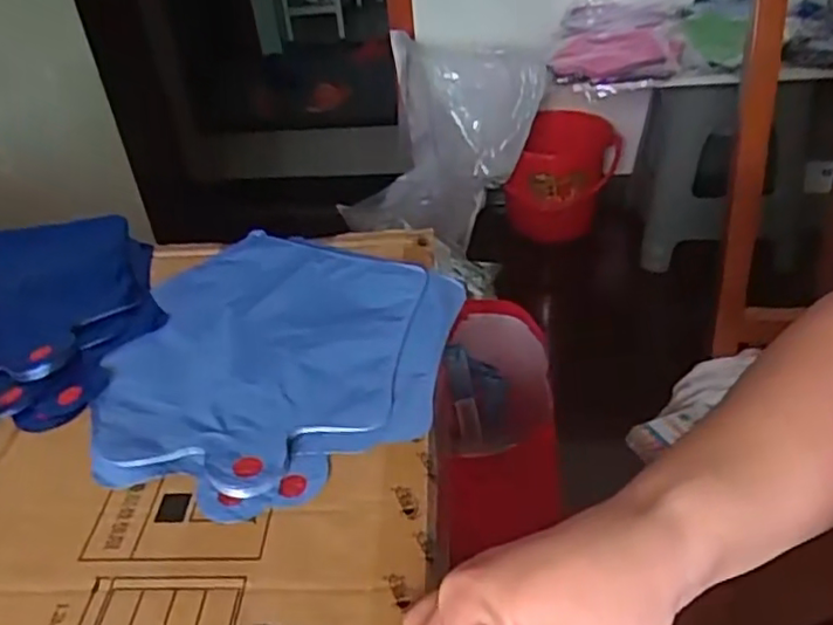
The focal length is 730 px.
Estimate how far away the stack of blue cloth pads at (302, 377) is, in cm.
47.6
